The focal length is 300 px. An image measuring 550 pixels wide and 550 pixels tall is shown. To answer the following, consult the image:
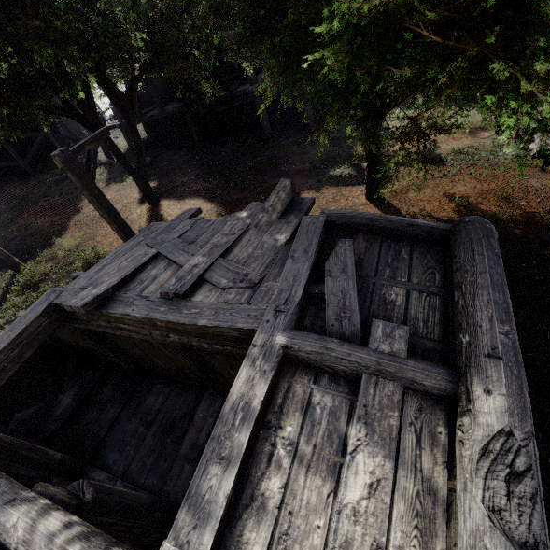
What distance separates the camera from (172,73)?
11.2 metres

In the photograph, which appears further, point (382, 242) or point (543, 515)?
point (382, 242)

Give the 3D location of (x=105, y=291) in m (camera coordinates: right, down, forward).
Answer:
(-2.70, 0.27, 4.81)

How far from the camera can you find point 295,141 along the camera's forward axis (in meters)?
15.4

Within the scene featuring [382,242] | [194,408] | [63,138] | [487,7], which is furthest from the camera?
[63,138]

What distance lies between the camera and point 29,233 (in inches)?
613

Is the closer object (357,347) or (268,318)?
(357,347)

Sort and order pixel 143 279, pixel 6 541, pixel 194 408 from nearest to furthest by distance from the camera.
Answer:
1. pixel 6 541
2. pixel 143 279
3. pixel 194 408

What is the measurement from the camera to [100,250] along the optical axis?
1218 centimetres

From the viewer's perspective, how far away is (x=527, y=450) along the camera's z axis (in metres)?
2.24

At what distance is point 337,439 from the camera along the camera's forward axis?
283cm

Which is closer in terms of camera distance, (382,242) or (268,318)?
(268,318)

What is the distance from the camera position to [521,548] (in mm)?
1955

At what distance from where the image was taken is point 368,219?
4.45 meters

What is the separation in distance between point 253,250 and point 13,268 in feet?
43.4

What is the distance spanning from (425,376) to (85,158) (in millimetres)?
26052

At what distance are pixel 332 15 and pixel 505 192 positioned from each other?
7.95 metres

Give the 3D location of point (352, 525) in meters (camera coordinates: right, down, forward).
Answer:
(0.61, 1.98, 2.38)

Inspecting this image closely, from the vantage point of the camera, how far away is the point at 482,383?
2.57 metres

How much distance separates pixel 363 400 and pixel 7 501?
3.68 metres

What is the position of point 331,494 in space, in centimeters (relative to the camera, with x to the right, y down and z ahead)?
(48, 188, 257)

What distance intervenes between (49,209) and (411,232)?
20.1 metres

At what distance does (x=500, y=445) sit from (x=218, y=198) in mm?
12878
